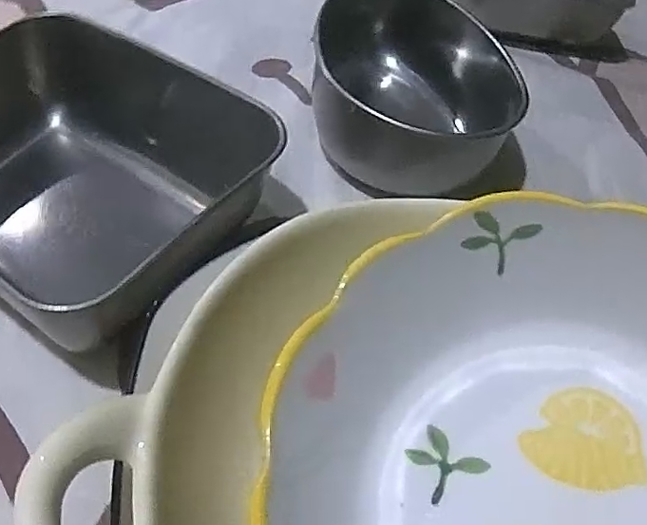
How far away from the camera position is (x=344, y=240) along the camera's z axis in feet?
0.602

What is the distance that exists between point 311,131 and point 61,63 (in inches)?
4.34

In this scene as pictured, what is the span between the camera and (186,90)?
253 millimetres

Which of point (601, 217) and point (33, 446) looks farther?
point (33, 446)

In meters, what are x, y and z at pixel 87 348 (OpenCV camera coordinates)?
(-0.072, 0.024, 0.209)

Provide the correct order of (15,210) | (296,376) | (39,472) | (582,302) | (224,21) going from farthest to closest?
(224,21)
(15,210)
(582,302)
(296,376)
(39,472)

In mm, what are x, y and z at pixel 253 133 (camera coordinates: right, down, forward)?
(-24, -45, 242)

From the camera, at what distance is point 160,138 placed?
270 mm

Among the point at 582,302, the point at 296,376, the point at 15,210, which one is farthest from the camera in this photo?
the point at 15,210

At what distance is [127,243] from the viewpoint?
0.255 metres

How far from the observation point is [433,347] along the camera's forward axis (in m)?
0.182

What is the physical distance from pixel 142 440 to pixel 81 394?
0.081 meters

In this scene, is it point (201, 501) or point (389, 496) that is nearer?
point (201, 501)

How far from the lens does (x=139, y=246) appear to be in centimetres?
25.5

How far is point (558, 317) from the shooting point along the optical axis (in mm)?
186

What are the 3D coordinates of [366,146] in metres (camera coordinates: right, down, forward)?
(0.016, -0.044, 0.266)

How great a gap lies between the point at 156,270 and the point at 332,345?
0.065 metres

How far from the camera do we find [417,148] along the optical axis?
25.6 centimetres

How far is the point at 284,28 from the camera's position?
0.355 m

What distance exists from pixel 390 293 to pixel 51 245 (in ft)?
0.459

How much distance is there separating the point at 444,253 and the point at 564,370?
0.153 ft

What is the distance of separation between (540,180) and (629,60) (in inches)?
6.16
